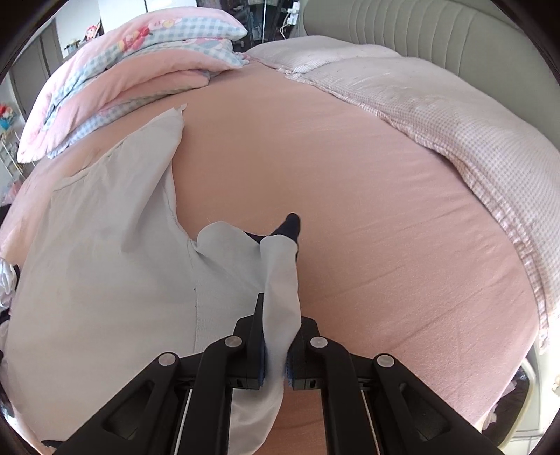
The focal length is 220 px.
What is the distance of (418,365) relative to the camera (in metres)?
0.101

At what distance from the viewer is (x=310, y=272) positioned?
0.492 feet

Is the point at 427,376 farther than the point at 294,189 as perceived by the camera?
No

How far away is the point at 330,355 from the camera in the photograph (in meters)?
0.071

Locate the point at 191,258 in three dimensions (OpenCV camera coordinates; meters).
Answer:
(-0.063, 0.010, 0.146)

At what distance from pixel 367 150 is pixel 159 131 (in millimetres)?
300

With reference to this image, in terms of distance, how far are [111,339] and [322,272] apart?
0.164 m

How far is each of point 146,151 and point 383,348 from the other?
1.107ft

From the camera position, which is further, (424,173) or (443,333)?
(424,173)

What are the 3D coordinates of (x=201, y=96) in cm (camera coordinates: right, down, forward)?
(-19.4, -36.6, 42.1)

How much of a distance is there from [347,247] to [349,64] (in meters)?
0.489

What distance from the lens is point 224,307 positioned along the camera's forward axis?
5.00 inches

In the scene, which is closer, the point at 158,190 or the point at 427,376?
the point at 427,376

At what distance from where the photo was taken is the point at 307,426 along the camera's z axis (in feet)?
0.298

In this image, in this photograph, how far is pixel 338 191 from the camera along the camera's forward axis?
0.193 meters

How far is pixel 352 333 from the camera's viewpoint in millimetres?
122

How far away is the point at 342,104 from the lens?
1.056 feet
